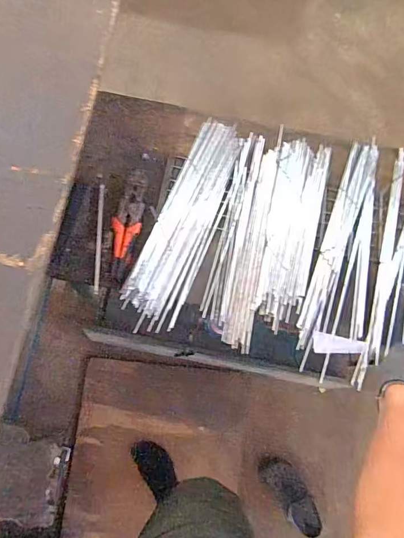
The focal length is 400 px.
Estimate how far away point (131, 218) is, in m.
0.699
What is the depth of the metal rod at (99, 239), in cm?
69.9
